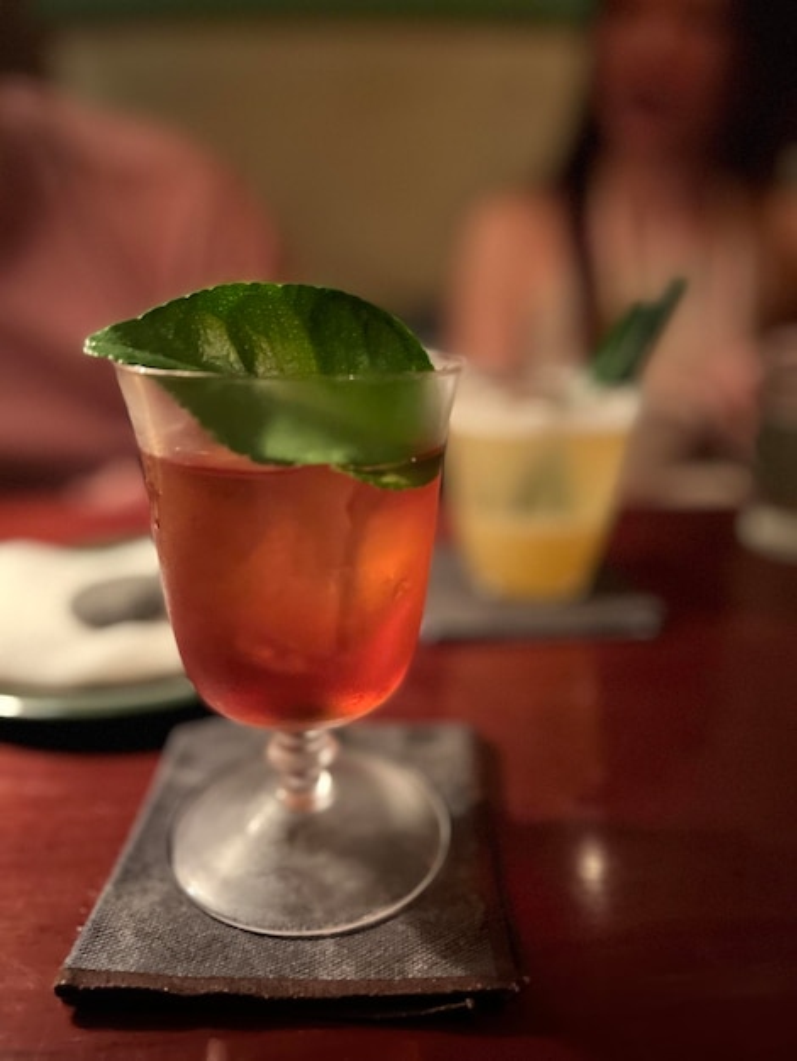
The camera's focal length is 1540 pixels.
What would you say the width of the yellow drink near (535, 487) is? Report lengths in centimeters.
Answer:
7.1
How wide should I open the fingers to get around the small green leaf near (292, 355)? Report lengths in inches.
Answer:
1.6
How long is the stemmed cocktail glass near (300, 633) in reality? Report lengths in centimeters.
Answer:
13.0
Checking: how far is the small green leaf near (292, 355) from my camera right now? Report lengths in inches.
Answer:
13.6
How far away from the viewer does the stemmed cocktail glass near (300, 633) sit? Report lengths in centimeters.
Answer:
35.7
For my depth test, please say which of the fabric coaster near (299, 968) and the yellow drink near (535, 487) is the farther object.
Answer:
yellow drink
